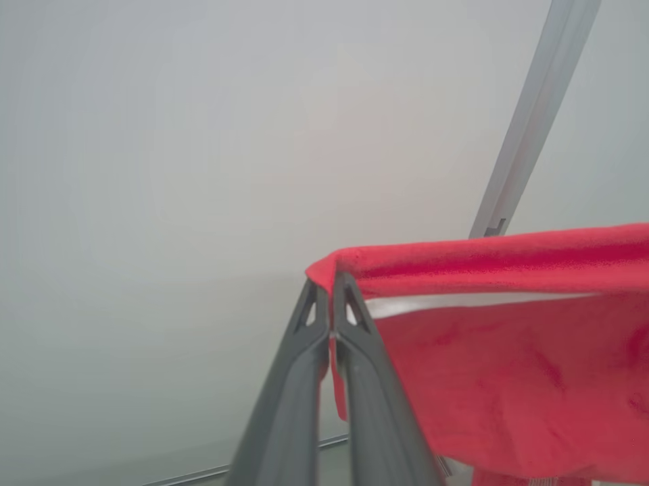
As seen in the photo, which lies farther from the camera: the spot at pixel (170, 273) or the spot at pixel (109, 424)?
Answer: The spot at pixel (109, 424) is the farther one.
How far is the spot at pixel (234, 292) from where the picture was taken? Answer in cm. A rough figure will do.
Answer: I'd say 33 cm.
What depth does the camera see the spot at pixel (396, 199) at? Answer in cm. A rough figure will do.
Answer: It's about 33 cm away.
What depth does the camera see the spot at pixel (249, 306) at? Answer in cm. A rough figure will do.
Answer: 35 cm.
